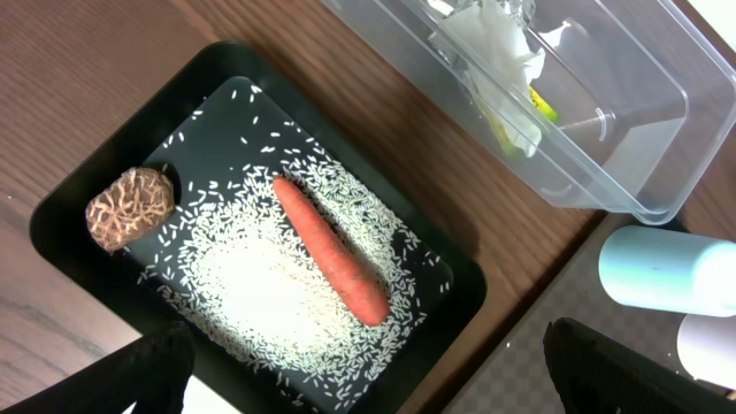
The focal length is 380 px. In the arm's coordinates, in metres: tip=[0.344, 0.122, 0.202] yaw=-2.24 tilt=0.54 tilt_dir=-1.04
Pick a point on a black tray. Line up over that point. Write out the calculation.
Black tray: pixel (104, 271)
Where the gripper would land: (315, 261)
Offset right in the picture ~ -0.149 m
Offset up in the picture ~ -0.007 m
Picture right, in the arm's axes = (cos(yaw), sin(yaw)) = (cos(-2.24), sin(-2.24)) = (-0.620, -0.784)
Picture up, in the arm's axes = (-sin(yaw), cos(yaw)) = (0.784, -0.620)
Move = offset right * picture right + offset up * picture up = -0.149 * (-0.620, -0.784) + (-0.007) * (0.784, -0.620) = (0.087, 0.121) m
New position = tip + move = (0.344, 0.122) + (0.087, 0.121) = (0.431, 0.243) m
Distance to move = sqrt(0.087**2 + 0.121**2) = 0.149 m
Lined up already (within 0.02 m)? 0.149 >= 0.02, so no
